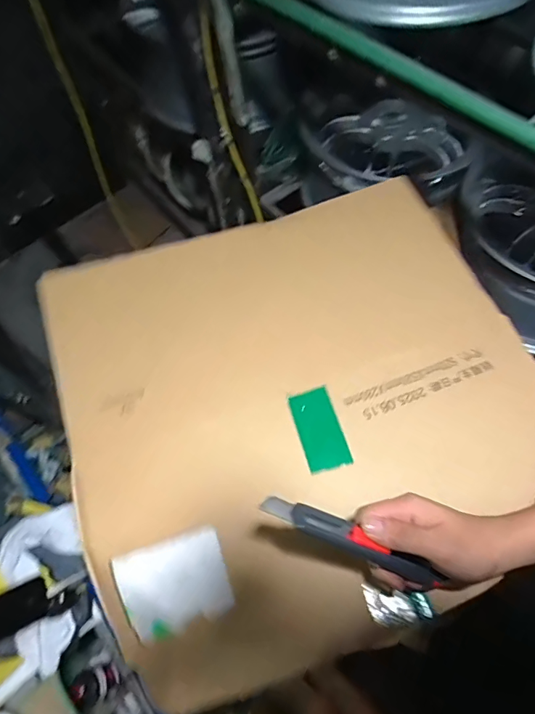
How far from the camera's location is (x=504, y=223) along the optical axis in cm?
93.7

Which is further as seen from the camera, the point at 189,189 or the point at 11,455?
the point at 189,189

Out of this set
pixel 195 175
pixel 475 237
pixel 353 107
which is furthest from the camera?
pixel 195 175

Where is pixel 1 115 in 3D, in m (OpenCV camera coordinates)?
(-1.094, -0.995, 1.981)

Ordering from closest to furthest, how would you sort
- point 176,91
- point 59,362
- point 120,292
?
point 59,362 → point 120,292 → point 176,91

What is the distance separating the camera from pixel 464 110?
23.68 inches

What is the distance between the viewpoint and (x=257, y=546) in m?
0.424

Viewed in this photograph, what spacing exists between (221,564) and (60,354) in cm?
30.0

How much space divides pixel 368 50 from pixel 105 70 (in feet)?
5.350

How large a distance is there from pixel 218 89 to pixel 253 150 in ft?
0.779

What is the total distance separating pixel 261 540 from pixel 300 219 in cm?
42.1

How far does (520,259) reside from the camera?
87.4 cm

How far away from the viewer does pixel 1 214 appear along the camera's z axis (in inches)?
90.79

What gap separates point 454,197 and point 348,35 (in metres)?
0.411

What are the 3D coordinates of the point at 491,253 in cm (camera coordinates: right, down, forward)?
(44.0, -19.9, 85.8)

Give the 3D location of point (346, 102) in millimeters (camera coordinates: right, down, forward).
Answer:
(207, -645, 1167)

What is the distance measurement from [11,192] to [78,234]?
0.637 metres

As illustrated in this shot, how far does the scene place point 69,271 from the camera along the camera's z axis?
579mm

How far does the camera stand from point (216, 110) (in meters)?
1.207

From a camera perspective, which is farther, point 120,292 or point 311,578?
point 120,292

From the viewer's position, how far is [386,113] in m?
1.113

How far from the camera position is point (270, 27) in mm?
1088

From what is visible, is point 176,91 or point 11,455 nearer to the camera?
point 11,455
